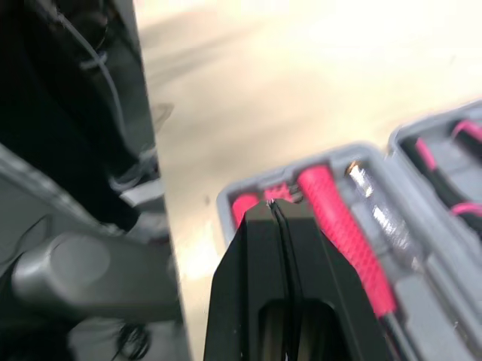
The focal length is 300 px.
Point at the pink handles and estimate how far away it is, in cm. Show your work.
Location: (339, 218)
Opposite edges: (308, 169), (386, 311)
Size in pixels = √((386 - 308)² + (311 - 169)²) = 162 px
Actual size ≈ 9.9 cm
Distance from the camera = focal length × actual size / size in pixels = 300 × 9.9 / 162 = 18.3 cm
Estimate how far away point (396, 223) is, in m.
0.18
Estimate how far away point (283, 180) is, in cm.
21.6
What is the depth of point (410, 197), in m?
0.19
